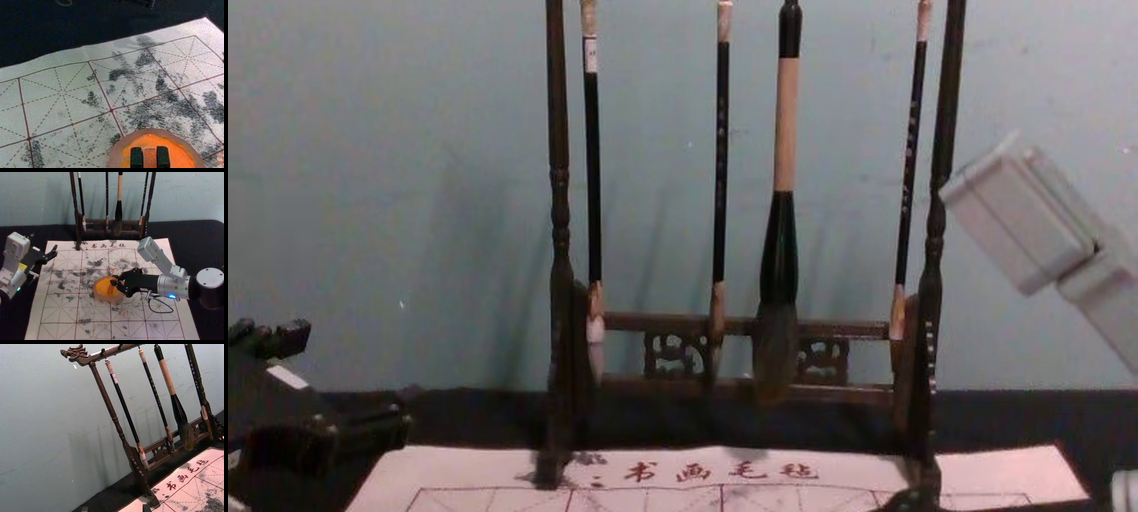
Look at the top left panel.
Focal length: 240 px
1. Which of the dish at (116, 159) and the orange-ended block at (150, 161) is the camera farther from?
the dish
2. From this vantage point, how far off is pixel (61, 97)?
~12.4 inches
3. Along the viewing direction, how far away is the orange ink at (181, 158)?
~9.1 inches
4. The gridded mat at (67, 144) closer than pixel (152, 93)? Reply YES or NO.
YES
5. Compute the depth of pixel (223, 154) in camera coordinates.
~9.8 inches
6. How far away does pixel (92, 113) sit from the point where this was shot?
~11.7 inches
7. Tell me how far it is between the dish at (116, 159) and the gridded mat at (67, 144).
~2.4 inches
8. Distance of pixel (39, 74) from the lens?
~13.5 inches
